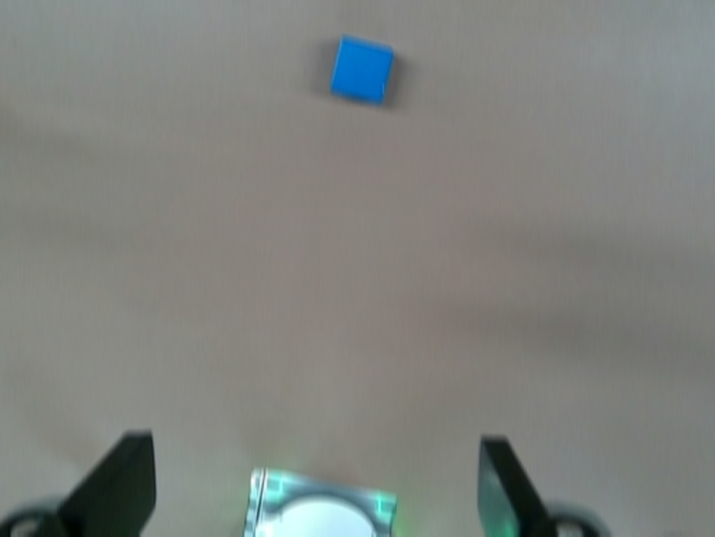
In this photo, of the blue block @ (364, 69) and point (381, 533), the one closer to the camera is the blue block @ (364, 69).
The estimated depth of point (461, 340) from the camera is 65.7 centimeters.
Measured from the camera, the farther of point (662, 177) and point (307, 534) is point (307, 534).
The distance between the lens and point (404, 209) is 60.4 centimeters.
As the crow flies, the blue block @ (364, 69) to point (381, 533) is 61.0 centimeters.
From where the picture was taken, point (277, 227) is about 62.0 centimeters away.
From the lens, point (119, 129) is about 59.0 centimeters away.
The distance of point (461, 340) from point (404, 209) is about 17.5 centimeters.
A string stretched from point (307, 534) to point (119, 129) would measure 52.9 centimeters.
